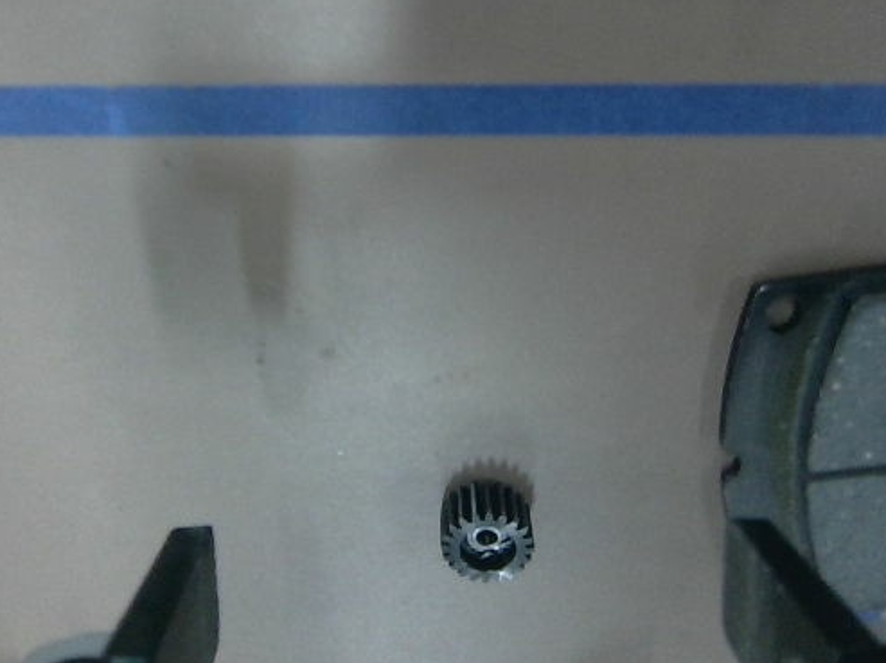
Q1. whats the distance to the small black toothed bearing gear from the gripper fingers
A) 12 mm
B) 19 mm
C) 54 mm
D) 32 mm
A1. D

